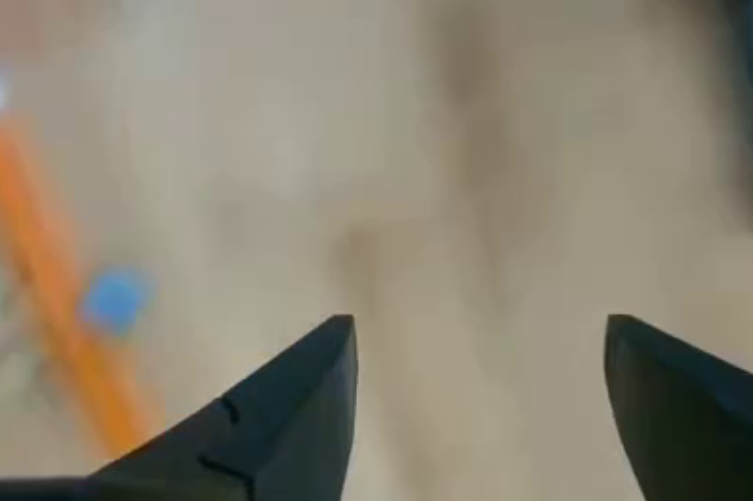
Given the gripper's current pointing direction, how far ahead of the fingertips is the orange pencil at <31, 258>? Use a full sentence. Along the gripper's pointing direction, the orange pencil at <31, 258> lies ahead of the fingertips by 90 millimetres.
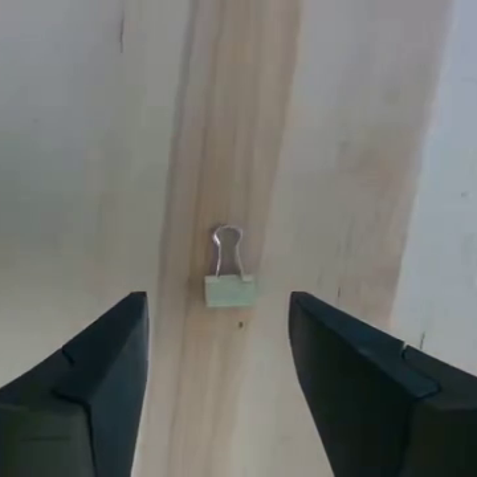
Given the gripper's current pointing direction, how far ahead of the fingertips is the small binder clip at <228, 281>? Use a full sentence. Along the gripper's pointing direction, the small binder clip at <228, 281> lies ahead of the fingertips by 26 millimetres.
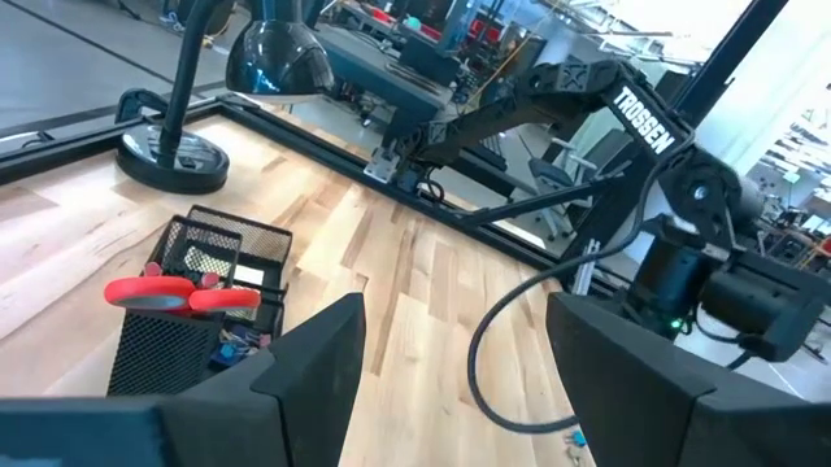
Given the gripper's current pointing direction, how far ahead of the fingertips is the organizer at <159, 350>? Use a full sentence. Along the gripper's pointing direction, the organizer at <159, 350> lies ahead of the fingertips by 125 millimetres.
